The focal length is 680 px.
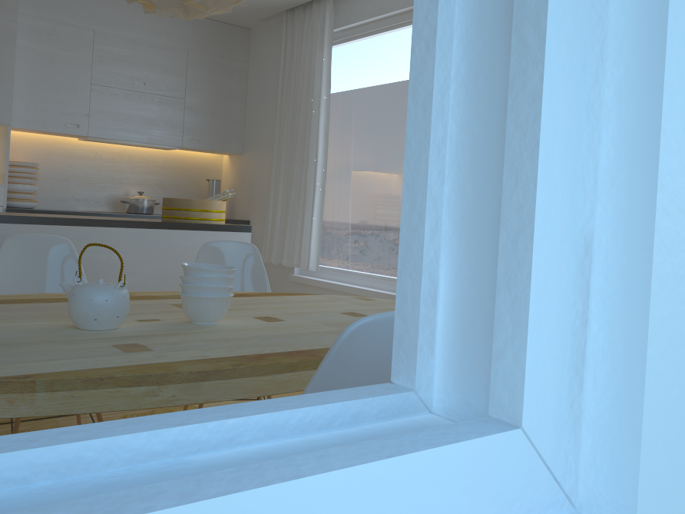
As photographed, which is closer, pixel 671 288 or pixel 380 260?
pixel 671 288

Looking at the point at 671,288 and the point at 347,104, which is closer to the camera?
the point at 671,288

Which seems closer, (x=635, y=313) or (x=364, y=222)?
(x=635, y=313)

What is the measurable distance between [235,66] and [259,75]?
0.27m

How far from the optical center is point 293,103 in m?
5.41

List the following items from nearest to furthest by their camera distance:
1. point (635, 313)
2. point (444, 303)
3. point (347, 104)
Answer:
point (635, 313)
point (444, 303)
point (347, 104)

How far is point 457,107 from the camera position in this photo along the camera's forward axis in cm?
21

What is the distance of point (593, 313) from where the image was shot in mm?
199

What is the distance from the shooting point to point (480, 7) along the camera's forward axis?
21 cm

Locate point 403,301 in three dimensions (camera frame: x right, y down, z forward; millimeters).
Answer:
(20, 14, 221)

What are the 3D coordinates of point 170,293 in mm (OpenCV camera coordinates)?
(-619, 132, 2450)

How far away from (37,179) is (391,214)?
281 centimetres

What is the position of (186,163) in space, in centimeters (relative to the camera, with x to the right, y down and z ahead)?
(-146, -87, 629)

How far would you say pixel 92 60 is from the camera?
5.31 meters

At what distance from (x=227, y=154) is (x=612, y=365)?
635 cm

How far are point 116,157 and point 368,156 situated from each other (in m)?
2.37

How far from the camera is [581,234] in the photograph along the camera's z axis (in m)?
0.19

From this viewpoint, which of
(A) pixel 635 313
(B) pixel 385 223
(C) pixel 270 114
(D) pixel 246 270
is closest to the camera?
(A) pixel 635 313

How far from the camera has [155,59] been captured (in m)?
5.62

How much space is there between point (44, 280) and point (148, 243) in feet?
3.34

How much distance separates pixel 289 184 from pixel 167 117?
1288mm

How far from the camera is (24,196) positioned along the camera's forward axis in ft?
17.1

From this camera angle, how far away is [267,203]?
5853mm
